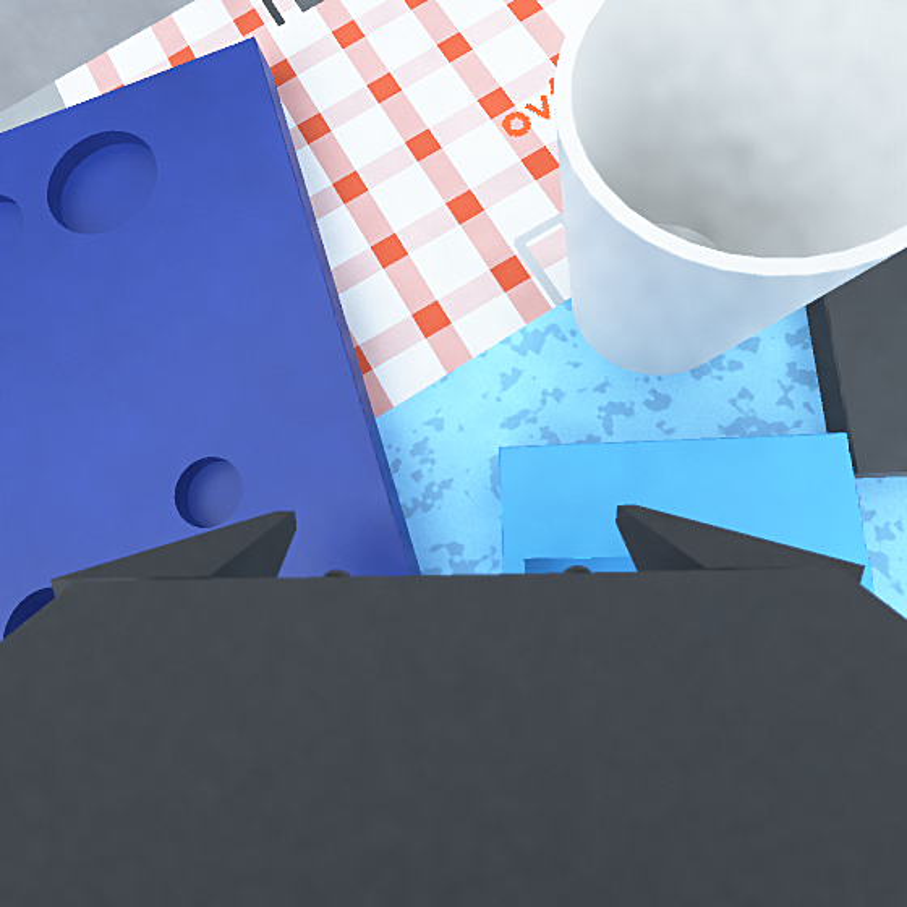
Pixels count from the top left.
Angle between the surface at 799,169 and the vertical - 9°
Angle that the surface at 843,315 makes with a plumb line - 90°
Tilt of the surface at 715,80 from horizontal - 81°
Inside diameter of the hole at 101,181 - 4 centimeters
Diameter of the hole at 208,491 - 2 centimeters
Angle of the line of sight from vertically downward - 13°
